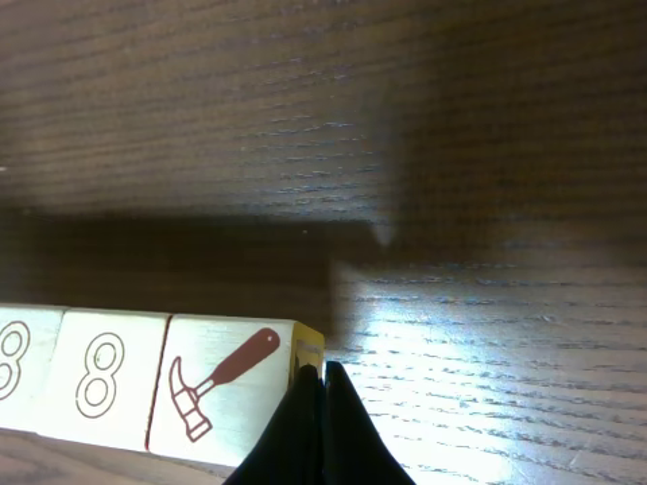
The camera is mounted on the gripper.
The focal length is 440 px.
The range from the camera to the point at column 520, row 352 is 11.3 cm.
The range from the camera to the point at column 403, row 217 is 11.4 cm.
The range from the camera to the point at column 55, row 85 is 13.6 cm.
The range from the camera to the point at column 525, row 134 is 10.2 cm.
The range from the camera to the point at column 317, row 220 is 12.1 cm.
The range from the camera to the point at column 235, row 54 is 11.8 cm.
